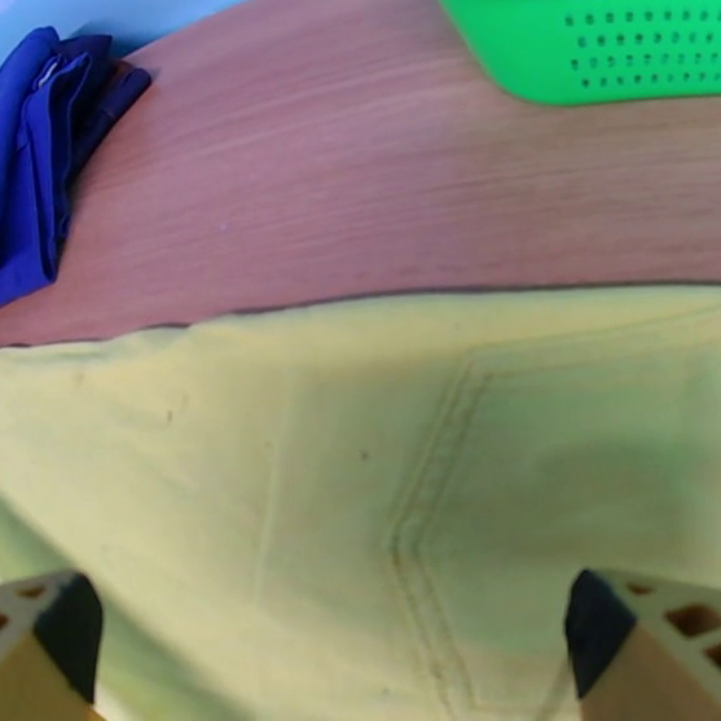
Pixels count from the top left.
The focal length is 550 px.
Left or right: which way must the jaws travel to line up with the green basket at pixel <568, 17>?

right

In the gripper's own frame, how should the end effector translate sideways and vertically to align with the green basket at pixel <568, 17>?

right 7.4 centimetres; up 11.4 centimetres

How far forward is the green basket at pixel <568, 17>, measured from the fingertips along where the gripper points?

11.5 centimetres

